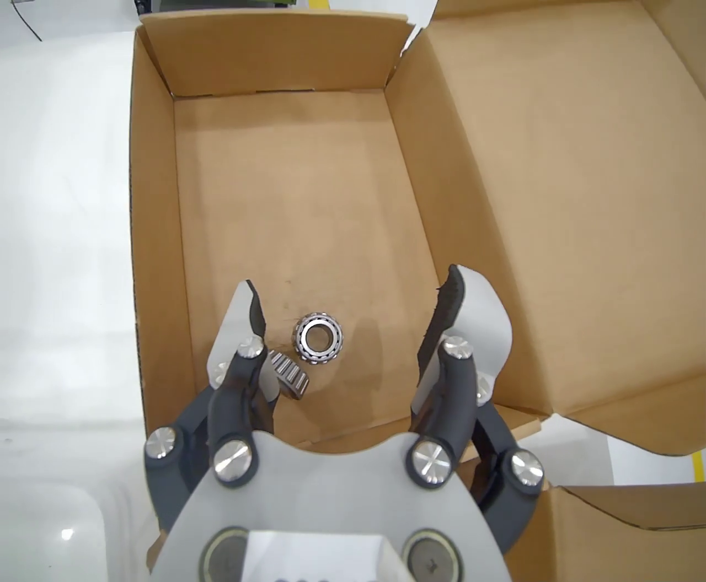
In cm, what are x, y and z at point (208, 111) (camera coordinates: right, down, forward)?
(-12.0, -14.7, 22.3)

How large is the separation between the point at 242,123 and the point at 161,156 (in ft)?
0.25

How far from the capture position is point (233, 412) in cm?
6.8

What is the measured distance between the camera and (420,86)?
0.694 feet

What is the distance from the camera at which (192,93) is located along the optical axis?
0.22 m

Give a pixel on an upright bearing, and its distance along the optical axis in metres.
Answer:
(319, 338), 0.195 metres

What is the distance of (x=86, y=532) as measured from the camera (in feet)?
0.48

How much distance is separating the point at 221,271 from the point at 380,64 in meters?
0.23

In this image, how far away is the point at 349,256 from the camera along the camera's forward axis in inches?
8.41

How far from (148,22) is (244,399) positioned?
25.4 centimetres

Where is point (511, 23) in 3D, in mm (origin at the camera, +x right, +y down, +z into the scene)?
(132, -205, 191)

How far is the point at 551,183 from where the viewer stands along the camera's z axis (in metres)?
0.17

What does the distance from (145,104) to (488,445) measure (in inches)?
10.34

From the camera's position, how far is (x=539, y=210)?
16.5 centimetres

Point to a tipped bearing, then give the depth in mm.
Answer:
[289,375], 167 mm

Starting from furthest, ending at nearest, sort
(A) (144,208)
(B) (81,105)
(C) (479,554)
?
(B) (81,105) → (A) (144,208) → (C) (479,554)

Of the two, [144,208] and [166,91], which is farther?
[166,91]

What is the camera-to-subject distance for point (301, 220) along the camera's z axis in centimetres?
21.4

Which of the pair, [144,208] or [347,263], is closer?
[144,208]
